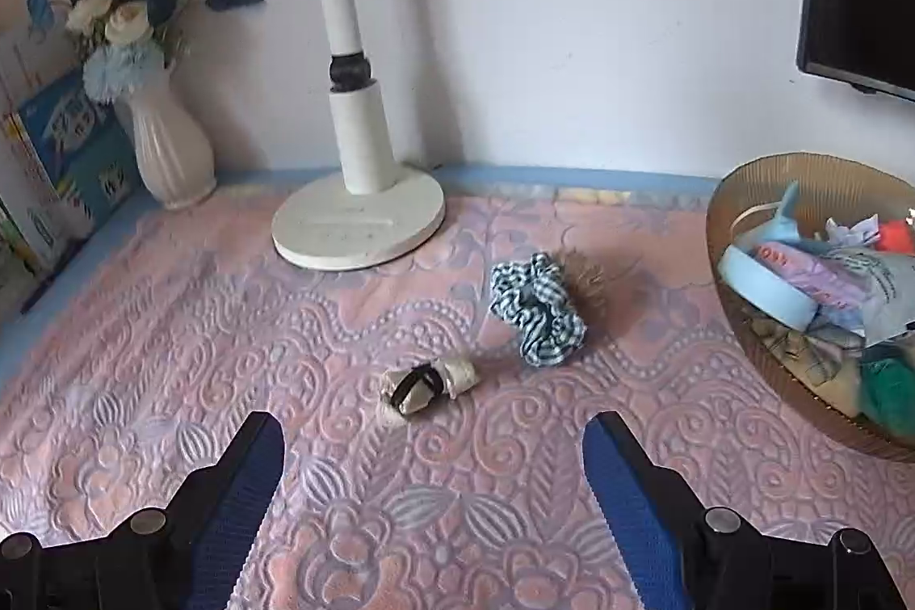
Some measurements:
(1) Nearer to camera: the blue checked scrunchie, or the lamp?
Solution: The blue checked scrunchie
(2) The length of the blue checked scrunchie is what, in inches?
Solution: Roughly 2.8 inches
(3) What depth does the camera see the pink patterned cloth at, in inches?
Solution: Roughly 8.1 inches
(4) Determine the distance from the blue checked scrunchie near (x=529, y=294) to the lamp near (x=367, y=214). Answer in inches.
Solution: Roughly 6.9 inches
